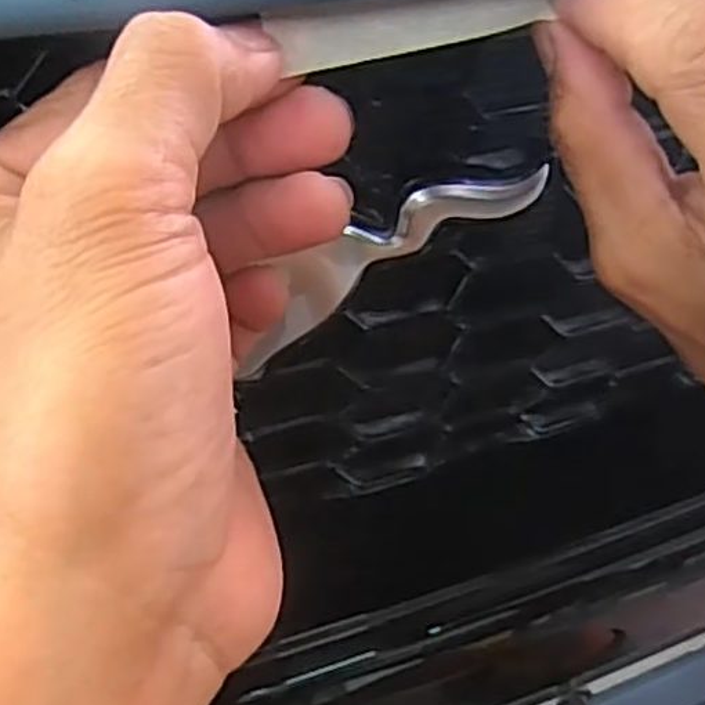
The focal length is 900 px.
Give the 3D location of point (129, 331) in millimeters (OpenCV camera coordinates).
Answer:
(-33, -3, 132)

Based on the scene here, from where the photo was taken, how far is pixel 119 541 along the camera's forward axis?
0.130 m

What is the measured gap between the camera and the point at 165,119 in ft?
0.477

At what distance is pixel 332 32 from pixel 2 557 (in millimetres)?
123

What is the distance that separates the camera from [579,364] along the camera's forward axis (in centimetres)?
35.4

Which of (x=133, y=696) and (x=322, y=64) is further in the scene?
(x=322, y=64)

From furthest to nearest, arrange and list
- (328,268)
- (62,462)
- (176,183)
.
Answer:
(328,268), (176,183), (62,462)

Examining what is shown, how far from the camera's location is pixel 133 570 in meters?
0.132

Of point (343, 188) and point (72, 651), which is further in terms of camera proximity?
point (343, 188)

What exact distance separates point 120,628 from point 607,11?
0.487ft

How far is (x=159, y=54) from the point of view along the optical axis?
0.149 meters

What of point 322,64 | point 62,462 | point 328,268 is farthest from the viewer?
point 328,268

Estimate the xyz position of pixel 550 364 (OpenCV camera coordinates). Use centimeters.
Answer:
(7.8, 0.5, 35.7)

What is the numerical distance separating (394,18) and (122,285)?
0.097 meters

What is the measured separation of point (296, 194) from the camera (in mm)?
188

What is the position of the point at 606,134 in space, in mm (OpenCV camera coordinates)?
(56, -48, 200)

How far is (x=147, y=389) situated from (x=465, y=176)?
0.510 feet

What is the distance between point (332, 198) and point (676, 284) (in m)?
0.078

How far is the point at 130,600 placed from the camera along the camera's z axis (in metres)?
0.133

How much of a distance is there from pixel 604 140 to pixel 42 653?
15.3 centimetres

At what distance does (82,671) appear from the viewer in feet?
0.431

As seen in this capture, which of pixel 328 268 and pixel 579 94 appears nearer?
pixel 579 94

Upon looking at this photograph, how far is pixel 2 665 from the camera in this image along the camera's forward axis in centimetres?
12.5
